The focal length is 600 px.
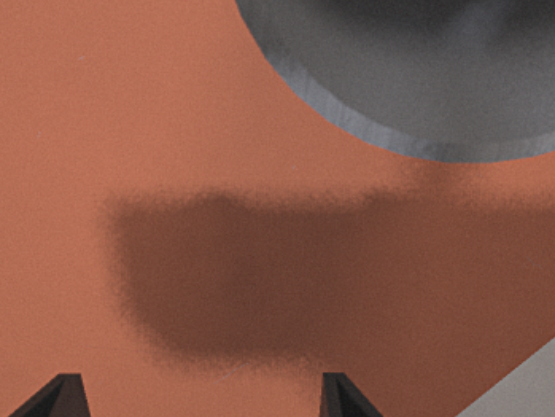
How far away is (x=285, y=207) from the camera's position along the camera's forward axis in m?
0.194

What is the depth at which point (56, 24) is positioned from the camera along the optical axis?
0.160 m

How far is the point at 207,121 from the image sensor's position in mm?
177

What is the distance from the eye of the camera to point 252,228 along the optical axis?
19.9cm

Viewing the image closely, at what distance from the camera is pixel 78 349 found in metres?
0.228

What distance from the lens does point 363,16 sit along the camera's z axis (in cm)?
10.8
